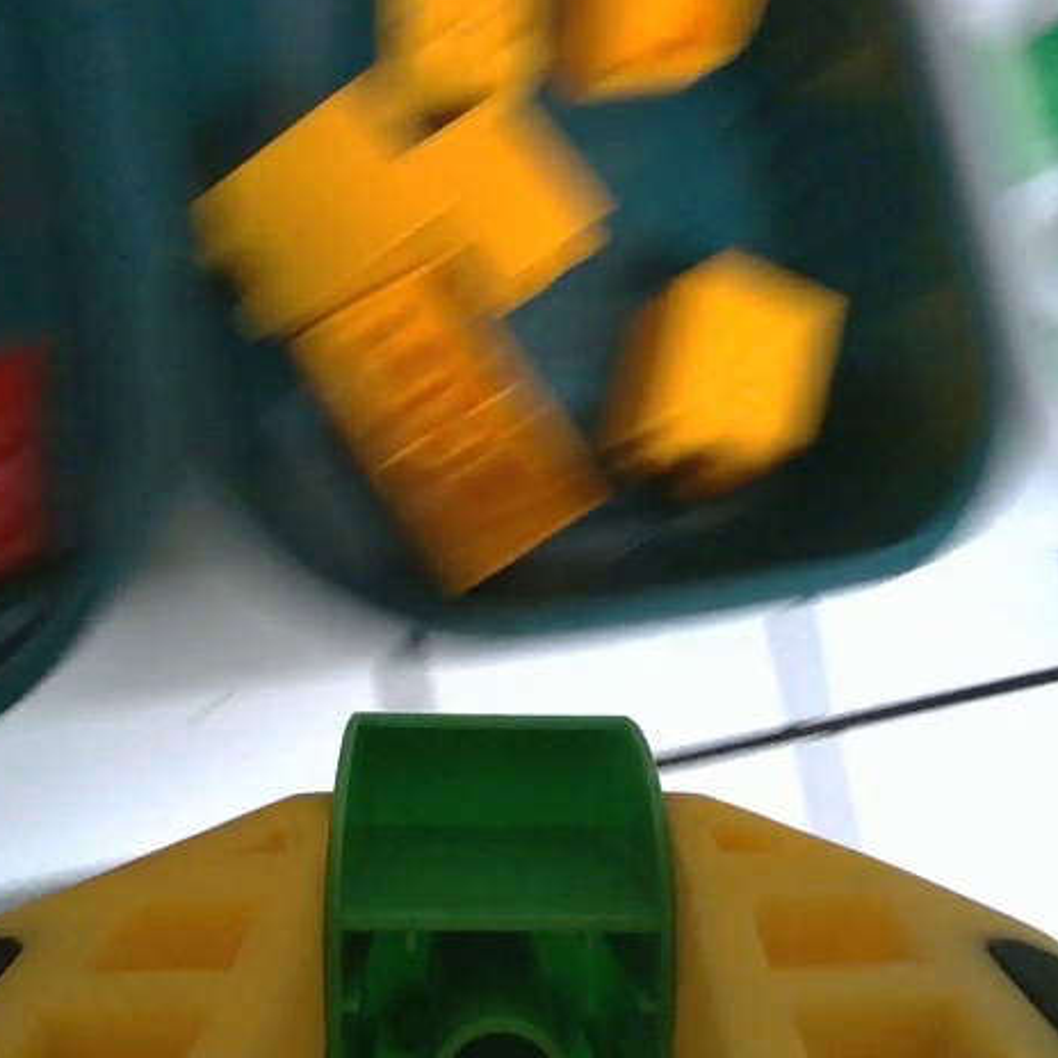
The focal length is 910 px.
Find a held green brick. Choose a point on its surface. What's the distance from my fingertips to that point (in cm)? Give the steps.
Where the fingertips would meet: at (488, 844), depth ≈ 9.4 cm
Held green brick: at (491, 833), depth ≈ 9.1 cm
Forward = object depth - fingertip depth = 9.1 - 9.4 = -0.3 cm
Right of the fingertips ≈ 0.0 cm
Down from the fingertips ≈ -0.2 cm
Straight-line distance = sqrt(forward^2 + right^2 + down^2) = sqrt((-0.3)^2 + 0.0^2 + (-0.2)^2) = 0.4 cm
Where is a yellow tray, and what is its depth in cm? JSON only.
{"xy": [938, 445], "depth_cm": 18.5}
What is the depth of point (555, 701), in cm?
21.0
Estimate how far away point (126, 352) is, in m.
0.136
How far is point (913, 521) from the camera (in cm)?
17.2
